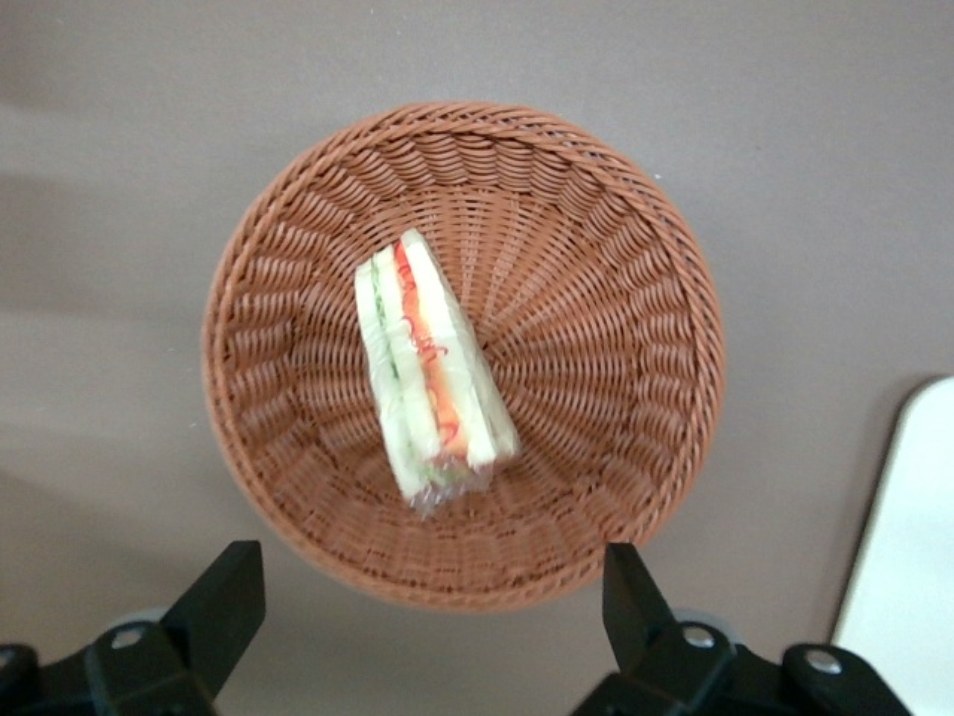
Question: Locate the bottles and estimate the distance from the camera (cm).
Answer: not found

